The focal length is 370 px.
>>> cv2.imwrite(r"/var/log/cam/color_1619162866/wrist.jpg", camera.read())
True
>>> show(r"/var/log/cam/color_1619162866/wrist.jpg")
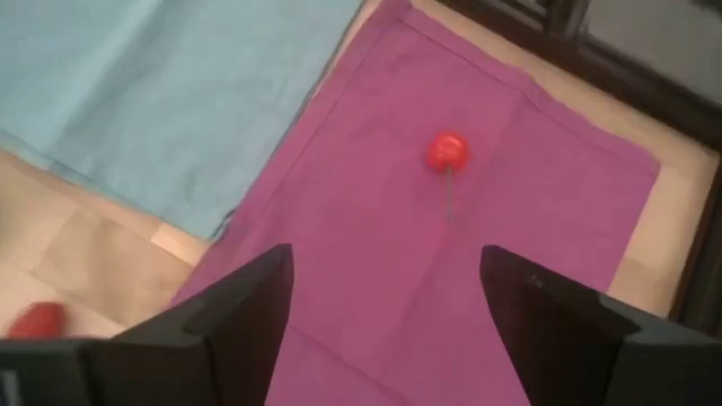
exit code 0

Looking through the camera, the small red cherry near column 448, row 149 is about 22.5 cm away.
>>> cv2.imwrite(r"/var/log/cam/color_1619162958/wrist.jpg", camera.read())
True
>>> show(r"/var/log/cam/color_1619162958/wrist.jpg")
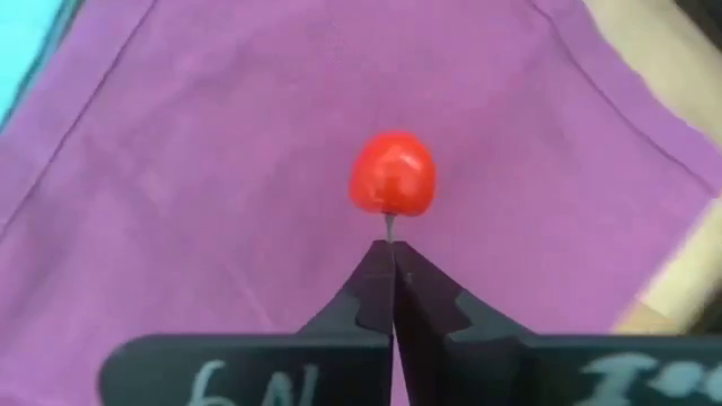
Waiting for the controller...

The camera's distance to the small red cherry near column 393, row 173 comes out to 10.3 cm.
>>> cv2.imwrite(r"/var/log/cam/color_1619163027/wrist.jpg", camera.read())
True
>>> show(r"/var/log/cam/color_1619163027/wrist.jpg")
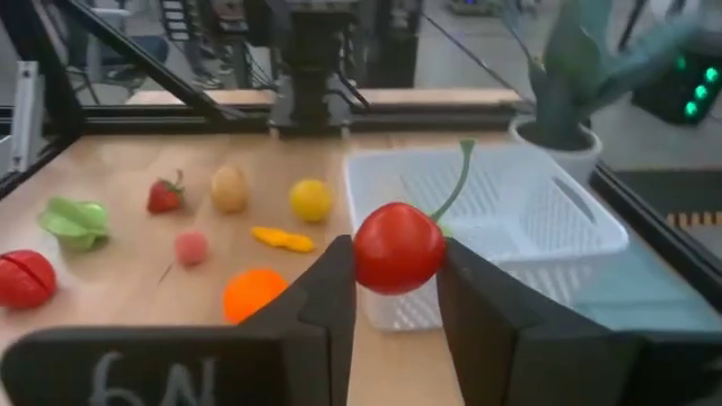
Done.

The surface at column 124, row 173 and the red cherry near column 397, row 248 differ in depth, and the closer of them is the red cherry near column 397, row 248.
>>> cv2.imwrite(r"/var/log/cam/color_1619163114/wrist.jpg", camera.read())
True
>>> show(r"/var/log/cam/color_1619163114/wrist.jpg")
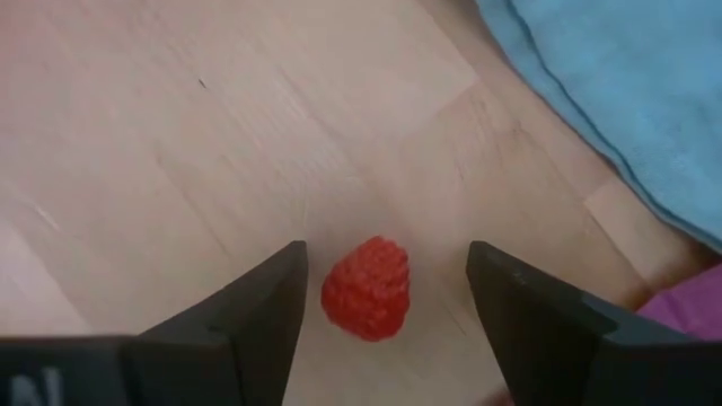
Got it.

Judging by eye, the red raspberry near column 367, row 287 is 8.6 cm from the camera.
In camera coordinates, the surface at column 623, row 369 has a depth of 5.4 cm.
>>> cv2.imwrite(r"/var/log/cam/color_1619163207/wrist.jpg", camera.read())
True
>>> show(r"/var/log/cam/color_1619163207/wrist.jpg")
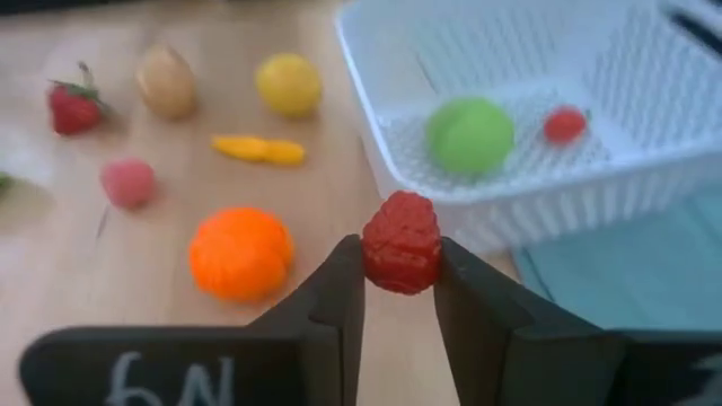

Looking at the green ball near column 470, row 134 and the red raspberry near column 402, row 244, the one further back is the green ball.
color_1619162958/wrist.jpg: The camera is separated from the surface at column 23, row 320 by 11.6 cm.
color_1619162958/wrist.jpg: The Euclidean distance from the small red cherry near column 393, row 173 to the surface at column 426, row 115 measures 3.4 cm.
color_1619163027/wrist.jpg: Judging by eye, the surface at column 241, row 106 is 60.9 cm from the camera.
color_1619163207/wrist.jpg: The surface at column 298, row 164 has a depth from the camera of 25.7 cm.
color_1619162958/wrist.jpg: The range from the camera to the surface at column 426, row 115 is 12.5 cm.
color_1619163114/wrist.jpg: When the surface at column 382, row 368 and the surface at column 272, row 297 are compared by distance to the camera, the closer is the surface at column 272, row 297.
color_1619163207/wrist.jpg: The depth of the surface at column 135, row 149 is 27.1 cm.
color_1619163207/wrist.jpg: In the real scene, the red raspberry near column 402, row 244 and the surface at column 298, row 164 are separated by 17.9 cm, point to point.
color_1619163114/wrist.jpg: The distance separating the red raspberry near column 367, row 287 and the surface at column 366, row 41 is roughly 6.3 cm.
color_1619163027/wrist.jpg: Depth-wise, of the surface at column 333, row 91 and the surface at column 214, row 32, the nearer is the surface at column 214, row 32.
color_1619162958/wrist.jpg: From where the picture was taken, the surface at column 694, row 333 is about 16.8 cm away.
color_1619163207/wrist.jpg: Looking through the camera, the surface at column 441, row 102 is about 28.1 cm away.
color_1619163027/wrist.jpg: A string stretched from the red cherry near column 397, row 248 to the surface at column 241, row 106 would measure 58.0 cm.
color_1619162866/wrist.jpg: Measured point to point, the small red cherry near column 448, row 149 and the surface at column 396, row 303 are 9.9 cm apart.
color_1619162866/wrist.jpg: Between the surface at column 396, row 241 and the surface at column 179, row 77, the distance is 17.2 cm.
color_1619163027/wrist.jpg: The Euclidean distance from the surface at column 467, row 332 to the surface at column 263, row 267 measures 28.9 cm.
